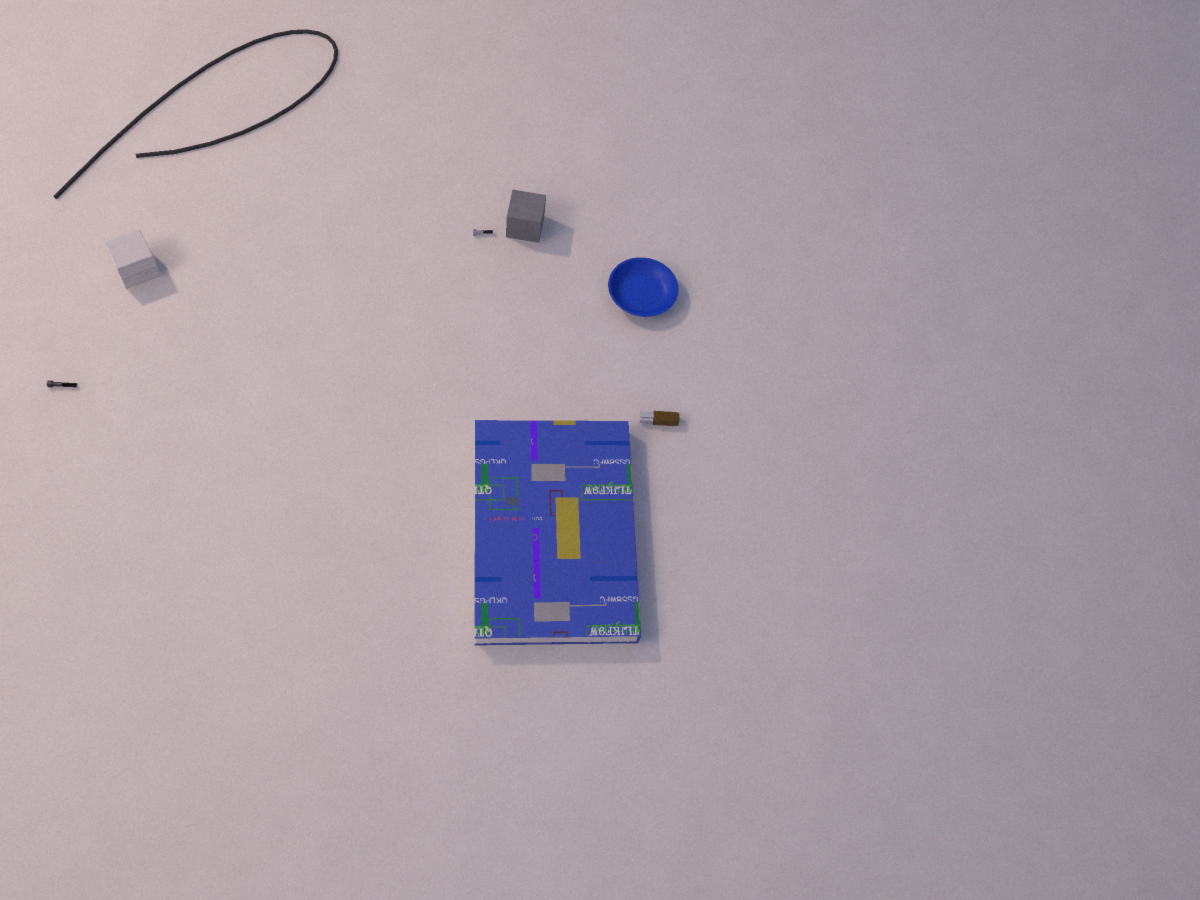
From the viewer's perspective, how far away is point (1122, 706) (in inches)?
50.79

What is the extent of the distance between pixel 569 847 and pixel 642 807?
8.1cm

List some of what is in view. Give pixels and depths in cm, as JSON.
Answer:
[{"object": "bowl", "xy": [643, 287], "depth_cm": 146.4}]

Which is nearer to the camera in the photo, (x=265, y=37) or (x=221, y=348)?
(x=221, y=348)

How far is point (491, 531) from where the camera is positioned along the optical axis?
1286mm

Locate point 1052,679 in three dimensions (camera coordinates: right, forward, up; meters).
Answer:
(0.479, 1.296, -0.243)

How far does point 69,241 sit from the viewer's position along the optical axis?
56.06 inches

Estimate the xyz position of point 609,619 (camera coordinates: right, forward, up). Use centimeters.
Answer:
(1.0, 125.5, -17.4)

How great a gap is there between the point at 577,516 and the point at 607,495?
0.041 metres

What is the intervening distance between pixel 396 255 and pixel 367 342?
12.5 centimetres

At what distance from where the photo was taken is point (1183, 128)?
5.465ft

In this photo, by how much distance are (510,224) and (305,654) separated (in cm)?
55.9

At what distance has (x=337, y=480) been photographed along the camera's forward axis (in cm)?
132.2

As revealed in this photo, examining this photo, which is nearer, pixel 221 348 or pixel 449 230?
pixel 221 348

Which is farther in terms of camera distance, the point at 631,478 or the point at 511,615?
the point at 631,478

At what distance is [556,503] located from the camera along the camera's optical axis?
1.307 m

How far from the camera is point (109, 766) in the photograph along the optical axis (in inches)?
46.03

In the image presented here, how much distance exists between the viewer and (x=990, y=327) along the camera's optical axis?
1.490 m
